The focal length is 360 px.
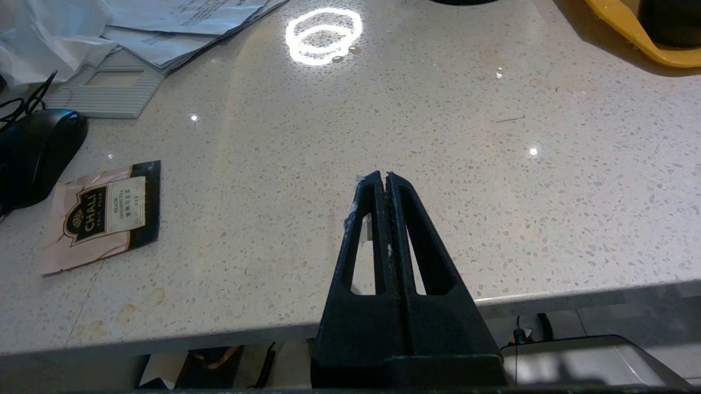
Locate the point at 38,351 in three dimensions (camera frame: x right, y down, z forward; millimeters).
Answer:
(-230, 110, 259)

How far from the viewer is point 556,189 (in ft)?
0.860

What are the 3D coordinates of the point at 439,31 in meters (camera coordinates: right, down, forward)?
(0.101, -0.196, 0.404)

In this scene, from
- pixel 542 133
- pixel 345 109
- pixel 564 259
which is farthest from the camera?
pixel 345 109

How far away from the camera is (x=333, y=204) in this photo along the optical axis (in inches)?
11.35

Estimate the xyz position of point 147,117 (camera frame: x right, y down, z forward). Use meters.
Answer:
(-0.229, -0.096, 0.396)

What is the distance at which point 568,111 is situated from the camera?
0.303m

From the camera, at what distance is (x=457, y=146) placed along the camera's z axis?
0.981ft

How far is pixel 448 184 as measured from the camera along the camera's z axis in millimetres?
279

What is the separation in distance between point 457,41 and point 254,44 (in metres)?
0.248

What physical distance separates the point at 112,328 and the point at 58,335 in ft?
0.142

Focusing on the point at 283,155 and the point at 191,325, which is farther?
the point at 283,155

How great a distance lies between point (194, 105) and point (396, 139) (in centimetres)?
23.6

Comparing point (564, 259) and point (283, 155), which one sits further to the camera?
point (283, 155)

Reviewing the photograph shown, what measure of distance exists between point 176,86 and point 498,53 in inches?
14.45

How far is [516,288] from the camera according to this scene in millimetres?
229

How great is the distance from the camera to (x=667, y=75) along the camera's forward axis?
1.018ft

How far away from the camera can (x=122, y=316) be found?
10.38 inches

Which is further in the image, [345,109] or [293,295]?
[345,109]

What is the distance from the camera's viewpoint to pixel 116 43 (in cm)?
47.8

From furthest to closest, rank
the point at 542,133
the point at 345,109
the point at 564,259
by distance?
the point at 345,109 → the point at 542,133 → the point at 564,259

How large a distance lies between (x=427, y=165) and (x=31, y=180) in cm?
37.0

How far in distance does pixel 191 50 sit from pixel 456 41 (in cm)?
32.1
